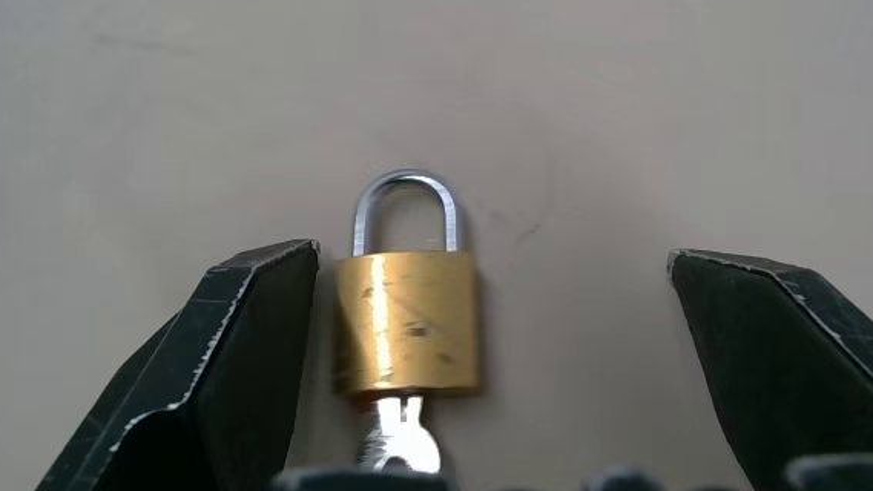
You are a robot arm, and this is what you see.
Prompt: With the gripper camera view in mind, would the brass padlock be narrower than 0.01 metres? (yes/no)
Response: No.

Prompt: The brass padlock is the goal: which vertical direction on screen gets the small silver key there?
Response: Up.

